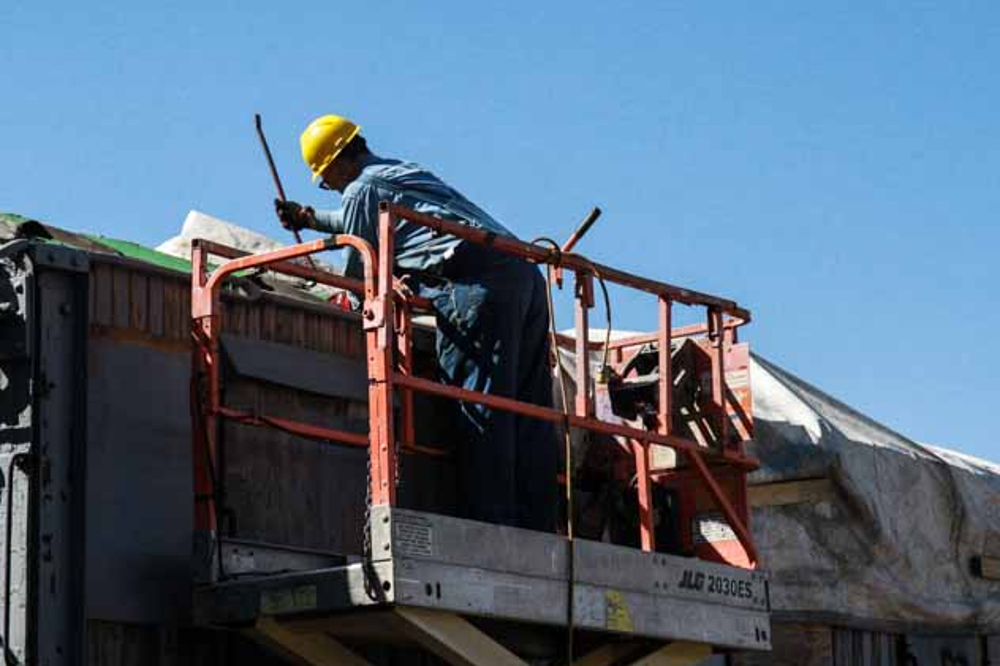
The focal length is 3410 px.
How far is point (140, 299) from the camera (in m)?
16.520
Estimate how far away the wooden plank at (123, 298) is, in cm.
1635.1
